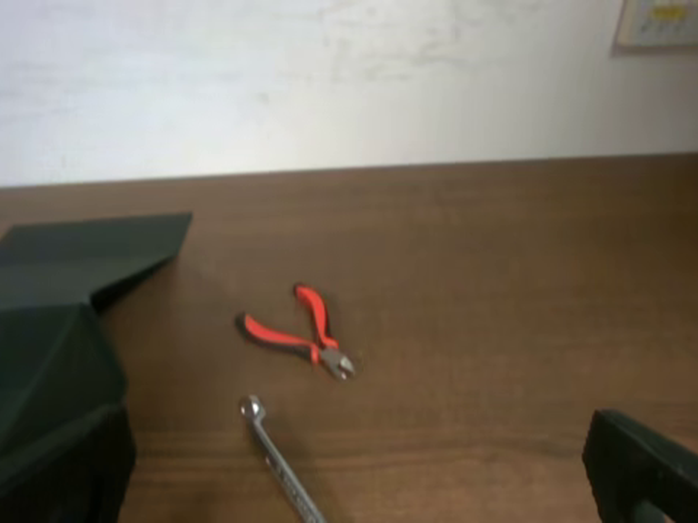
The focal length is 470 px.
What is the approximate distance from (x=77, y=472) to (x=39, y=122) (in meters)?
0.628

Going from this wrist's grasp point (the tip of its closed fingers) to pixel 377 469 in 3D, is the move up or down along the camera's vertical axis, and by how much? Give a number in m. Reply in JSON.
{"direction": "down", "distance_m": 0.092}

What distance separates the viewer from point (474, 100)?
1.897 ft

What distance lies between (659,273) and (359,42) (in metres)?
0.391

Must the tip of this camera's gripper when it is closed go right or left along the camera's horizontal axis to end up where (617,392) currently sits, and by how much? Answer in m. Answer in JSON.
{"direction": "right", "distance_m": 0.185}

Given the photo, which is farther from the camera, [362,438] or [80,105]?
[80,105]

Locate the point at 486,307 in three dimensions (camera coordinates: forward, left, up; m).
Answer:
(0.397, -0.116, -0.039)

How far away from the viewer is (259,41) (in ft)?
1.731

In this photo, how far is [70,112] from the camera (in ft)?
1.861

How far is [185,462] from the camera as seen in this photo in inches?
11.65

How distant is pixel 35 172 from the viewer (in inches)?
24.08

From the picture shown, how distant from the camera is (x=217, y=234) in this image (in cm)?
50.8

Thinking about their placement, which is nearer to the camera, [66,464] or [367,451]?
[66,464]

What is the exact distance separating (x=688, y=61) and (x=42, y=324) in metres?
0.720

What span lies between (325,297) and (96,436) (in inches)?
13.20

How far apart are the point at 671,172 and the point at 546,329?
366mm

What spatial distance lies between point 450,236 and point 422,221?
0.125 feet

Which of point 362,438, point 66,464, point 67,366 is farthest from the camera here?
point 362,438

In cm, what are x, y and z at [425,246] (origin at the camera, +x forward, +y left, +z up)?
(47.4, -7.7, 1.5)

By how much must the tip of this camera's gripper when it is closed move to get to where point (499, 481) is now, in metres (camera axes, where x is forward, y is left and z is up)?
(0.181, -0.088, -0.096)

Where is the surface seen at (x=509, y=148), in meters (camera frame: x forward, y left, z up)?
(0.617, -0.213, 0.149)

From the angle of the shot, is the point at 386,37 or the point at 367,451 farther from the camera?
the point at 386,37

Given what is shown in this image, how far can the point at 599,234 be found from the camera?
479 mm

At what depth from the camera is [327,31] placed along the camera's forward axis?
0.524 meters

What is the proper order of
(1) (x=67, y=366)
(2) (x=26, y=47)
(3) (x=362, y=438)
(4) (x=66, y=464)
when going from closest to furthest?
(4) (x=66, y=464) < (1) (x=67, y=366) < (3) (x=362, y=438) < (2) (x=26, y=47)

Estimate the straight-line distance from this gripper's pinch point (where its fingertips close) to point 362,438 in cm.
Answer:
22.4

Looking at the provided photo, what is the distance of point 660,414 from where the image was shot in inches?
12.08
